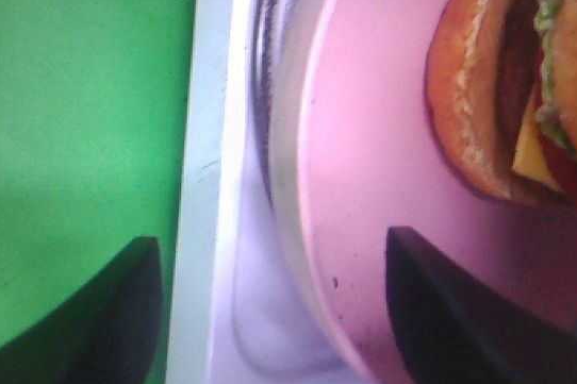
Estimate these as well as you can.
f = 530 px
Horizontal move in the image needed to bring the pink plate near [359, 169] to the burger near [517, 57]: right.
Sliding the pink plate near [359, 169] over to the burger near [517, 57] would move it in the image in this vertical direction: up.
